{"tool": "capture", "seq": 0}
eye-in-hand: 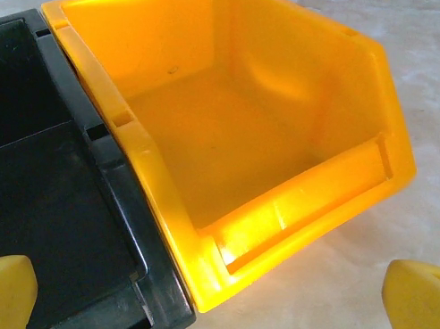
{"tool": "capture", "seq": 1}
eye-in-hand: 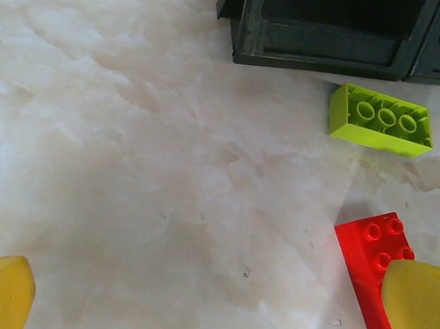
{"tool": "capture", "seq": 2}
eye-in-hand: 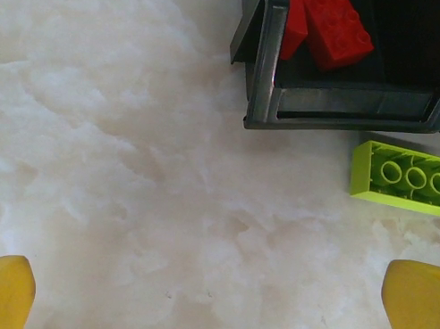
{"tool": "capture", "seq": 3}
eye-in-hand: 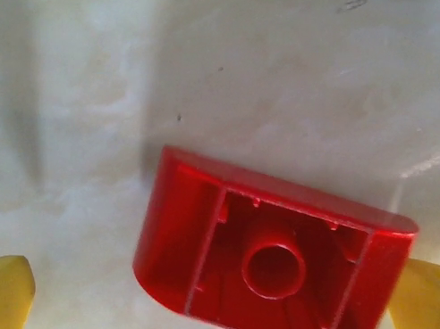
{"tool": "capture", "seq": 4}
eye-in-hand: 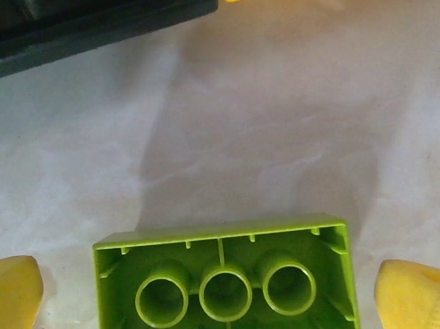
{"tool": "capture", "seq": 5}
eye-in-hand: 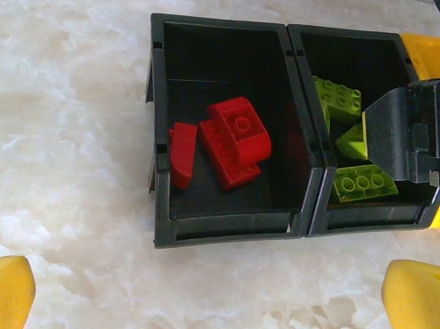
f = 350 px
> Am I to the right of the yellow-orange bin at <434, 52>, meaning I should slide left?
No.
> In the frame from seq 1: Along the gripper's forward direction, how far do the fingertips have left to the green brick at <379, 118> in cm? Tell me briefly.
About 14.2 cm.
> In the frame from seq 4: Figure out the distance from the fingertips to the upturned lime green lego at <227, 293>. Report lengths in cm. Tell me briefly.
roughly 0.8 cm
